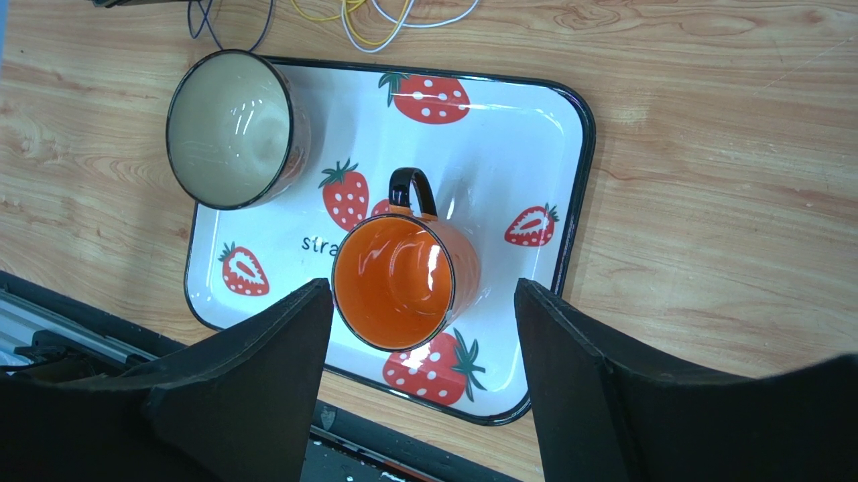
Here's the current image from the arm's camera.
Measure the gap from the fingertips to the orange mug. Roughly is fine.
0.20 m
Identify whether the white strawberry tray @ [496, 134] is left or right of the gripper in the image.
Right
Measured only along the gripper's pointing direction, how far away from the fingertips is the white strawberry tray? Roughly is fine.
0.20 m
